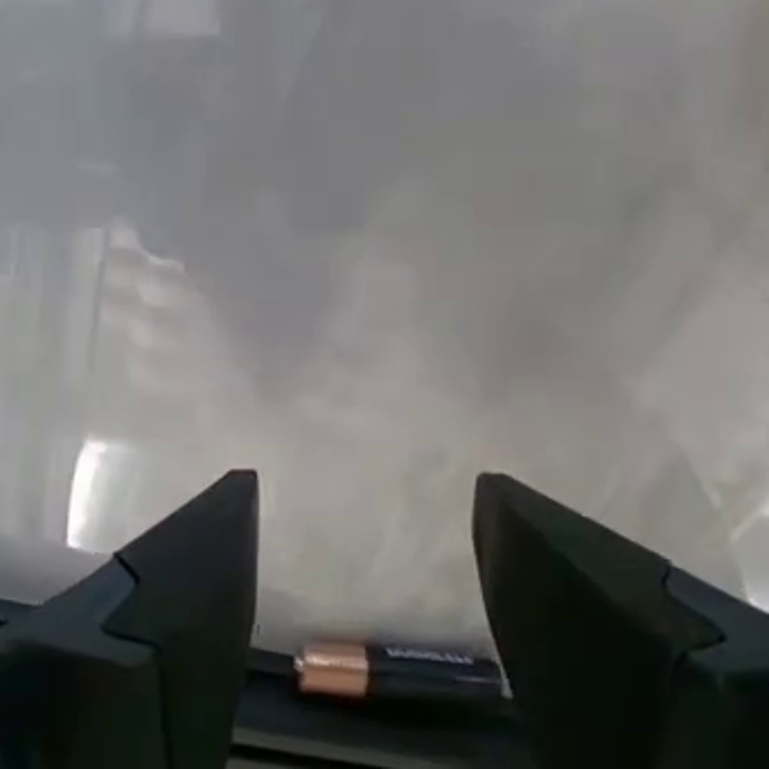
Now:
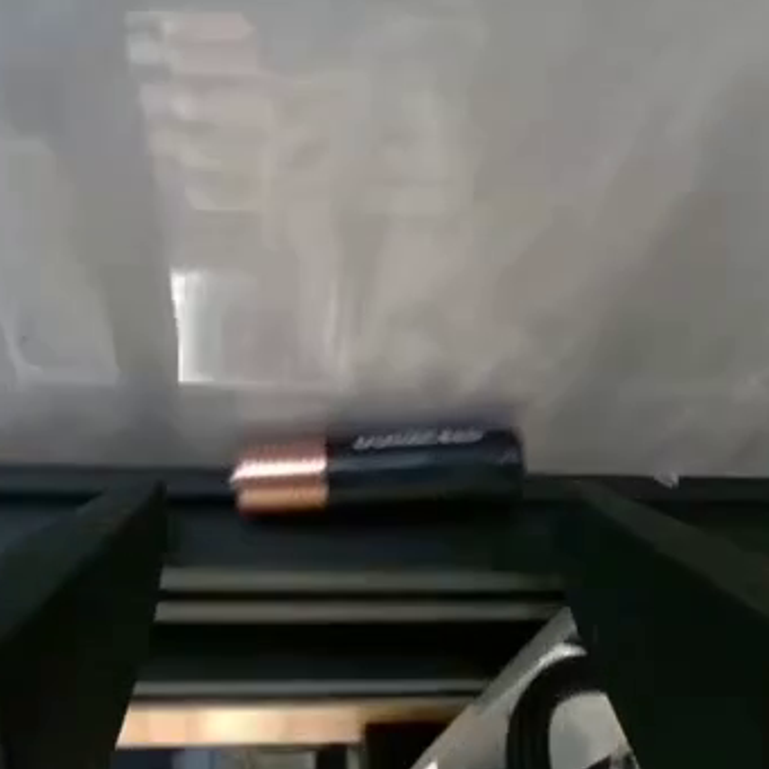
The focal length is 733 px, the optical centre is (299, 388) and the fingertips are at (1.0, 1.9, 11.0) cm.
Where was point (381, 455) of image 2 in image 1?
[408, 663]
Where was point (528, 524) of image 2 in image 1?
[497, 733]
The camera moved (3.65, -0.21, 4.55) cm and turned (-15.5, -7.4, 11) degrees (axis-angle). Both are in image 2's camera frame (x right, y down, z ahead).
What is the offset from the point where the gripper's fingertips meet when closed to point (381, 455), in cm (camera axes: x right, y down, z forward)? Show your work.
In image 1: (408, 663)
Lens distortion: small
Corrected for the turn = (408, 663) rotated by (15.5, 7.4, -11) degrees = (529, 425)
Disparity in x = 529 − 381 = 148 px
Pixels from centre = 529 − 299 = 230 px
Depth = (focal length × move right − pixels from centre × move ahead) / disparity = (733 × 3.65 − 230 × 4.55) / 148 = (2675.45 − 1046.5) / 148 = 1628.95 / 148 = 11.0 cm
Right of the camera = (x − centre x) × depth / focal length = (381 − 299) × 11.0 / 733 = 1.2 cm
Down from the camera = (y − centre y) × depth / focal length = (455 − 388) × 11.0 / 733 = 1.0 cm
Offset = (right, down, depth) − fingertips = (1.2, 1.0, 11.0) − (1.0, 1.9, 11.0) = (0.2, -0.9, 0.0) cm
Would the fingertips close on that exact spot? yes
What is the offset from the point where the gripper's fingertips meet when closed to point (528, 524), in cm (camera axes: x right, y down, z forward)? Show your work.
In image 1: (497, 733)
Lens distortion: small
Corrected for the turn = (497, 733) rotated by (15.5, 7.4, -11) degrees = (626, 474)
Disparity in x = 626 − 528 = 98 px
Pixels from centre = 626 − 299 = 327 px
Depth = (focal length × move right − pixels from centre × move ahead) / disparity = (733 × 3.65 − 327 × 4.55) / 98 = (2675.45 − 1487.85) / 98 = 1187.6 / 98 = 12.1 cm
Right of the camera = (x − centre x) × depth / focal length = (528 − 299) × 12.1 / 733 = 3.8 cm
Down from the camera = (y − centre y) × depth / focal length = (524 − 388) × 12.1 / 733 = 2.2 cm
Offset = (right, down, depth) − fingertips = (3.8, 2.2, 12.1) − (1.0, 1.9, 11.0) = (2.8, 0.3, 1.1) cm
Would the fingertips close on that exact spot? maybe
